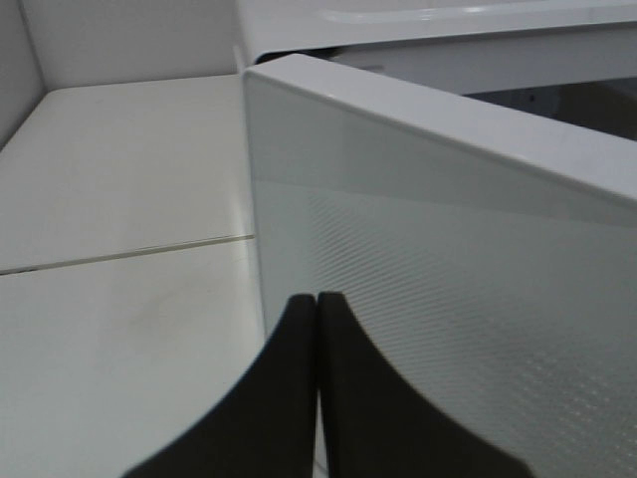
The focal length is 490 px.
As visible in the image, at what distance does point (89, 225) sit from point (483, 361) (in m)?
0.554

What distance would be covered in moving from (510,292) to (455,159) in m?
0.045

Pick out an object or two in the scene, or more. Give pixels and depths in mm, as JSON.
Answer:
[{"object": "open microwave door", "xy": [448, 280], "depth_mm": 175}]

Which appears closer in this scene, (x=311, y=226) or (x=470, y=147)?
(x=470, y=147)

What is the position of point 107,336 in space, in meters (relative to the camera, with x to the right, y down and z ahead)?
(-0.189, 0.108, 0.448)

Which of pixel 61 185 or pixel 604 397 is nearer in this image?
pixel 604 397

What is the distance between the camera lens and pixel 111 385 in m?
0.400

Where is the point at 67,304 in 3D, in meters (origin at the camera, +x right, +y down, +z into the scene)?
(-0.246, 0.086, 0.489)

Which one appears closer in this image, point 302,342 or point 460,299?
point 302,342

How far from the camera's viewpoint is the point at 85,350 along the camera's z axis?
0.435m

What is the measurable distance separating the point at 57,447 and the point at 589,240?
0.376 m

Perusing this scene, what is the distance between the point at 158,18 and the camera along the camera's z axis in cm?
100.1

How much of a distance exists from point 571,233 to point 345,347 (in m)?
0.078

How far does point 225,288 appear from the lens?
0.498 metres

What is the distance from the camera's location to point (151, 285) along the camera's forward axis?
0.509 m

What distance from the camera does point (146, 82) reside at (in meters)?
1.088

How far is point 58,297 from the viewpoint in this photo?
0.499 metres

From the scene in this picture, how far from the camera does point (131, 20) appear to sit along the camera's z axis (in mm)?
994
